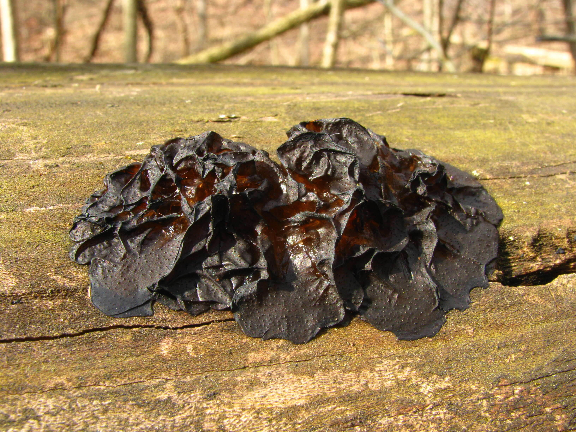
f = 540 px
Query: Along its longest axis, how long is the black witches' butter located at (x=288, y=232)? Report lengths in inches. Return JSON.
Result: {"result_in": 3.9}
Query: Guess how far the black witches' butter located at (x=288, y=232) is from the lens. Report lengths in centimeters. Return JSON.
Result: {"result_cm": 12.5}
